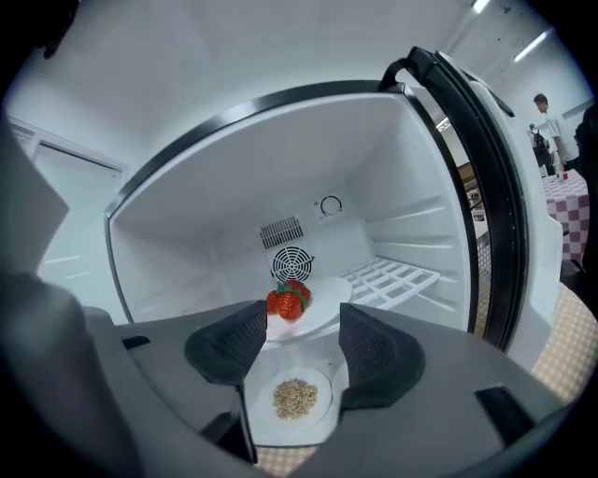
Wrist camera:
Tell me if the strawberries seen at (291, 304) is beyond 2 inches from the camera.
Yes

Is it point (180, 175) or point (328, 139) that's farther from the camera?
Point (328, 139)

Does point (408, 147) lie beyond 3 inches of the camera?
Yes

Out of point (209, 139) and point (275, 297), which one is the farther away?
Point (275, 297)

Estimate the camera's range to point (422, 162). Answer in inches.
4.3 inches

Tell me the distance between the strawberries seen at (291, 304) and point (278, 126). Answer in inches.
7.2 inches

